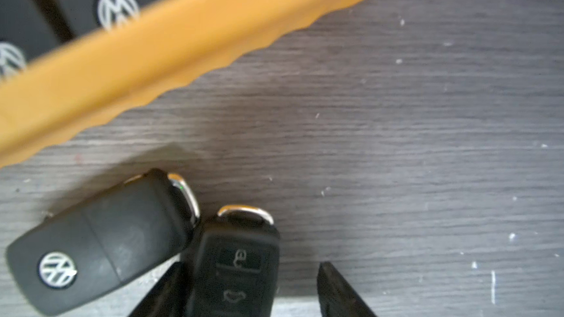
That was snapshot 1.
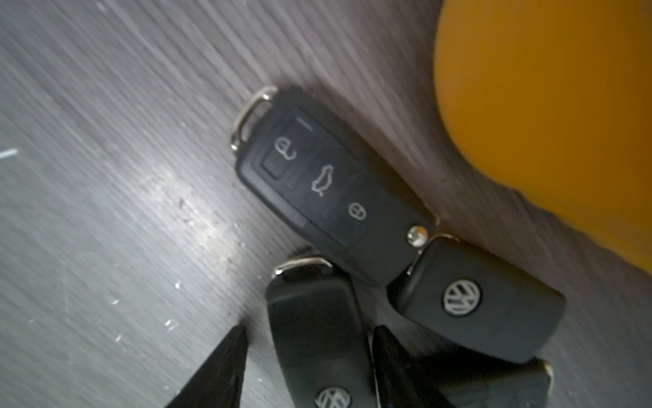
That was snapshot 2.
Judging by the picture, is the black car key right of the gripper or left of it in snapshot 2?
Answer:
Right
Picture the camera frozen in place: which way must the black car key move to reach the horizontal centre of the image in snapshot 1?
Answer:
Right
